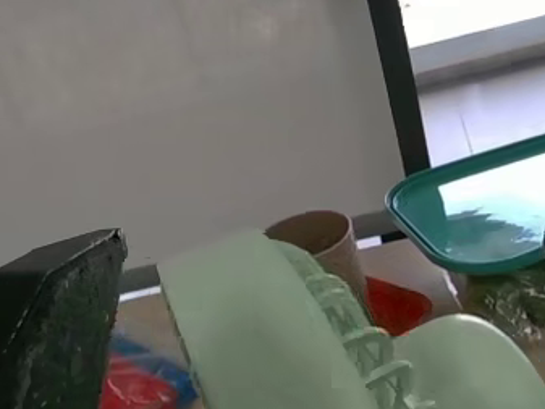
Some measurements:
The distance from the camera to the spot at <196, 335> is 8.3 centimeters.
The z-distance from the camera to the spot at <528, 231> is 43.2 centimeters.
From the viewpoint of this photo, the spot at <42, 303> is 7.4 centimeters away.
As far as I can tell, the spot at <236, 312> is 8.5 centimeters from the camera.
The range from the camera to the spot at <225, 400> is 7.8 centimeters.
From the viewpoint of this photo, the spot at <333, 288> is 9.3 centimeters away.
The Euclidean distance from the spot at <236, 312> to the spot at <117, 10> measures 61.5 centimeters.
